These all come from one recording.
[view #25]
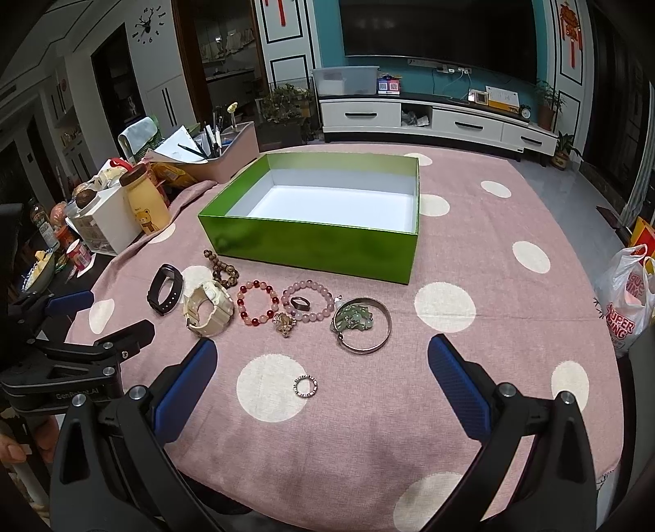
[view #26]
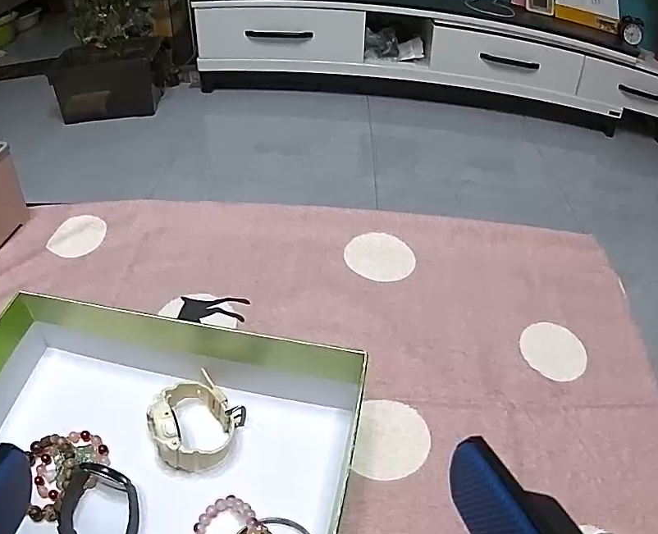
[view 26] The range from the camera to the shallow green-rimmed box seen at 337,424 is 364 mm.
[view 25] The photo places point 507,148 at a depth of 1456 mm.
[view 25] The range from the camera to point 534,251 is 287 mm.
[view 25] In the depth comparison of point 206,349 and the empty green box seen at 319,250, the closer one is point 206,349.
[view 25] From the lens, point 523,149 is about 1404 mm away.
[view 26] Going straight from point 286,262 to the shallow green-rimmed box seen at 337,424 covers 184 mm.
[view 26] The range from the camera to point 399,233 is 538 mm.
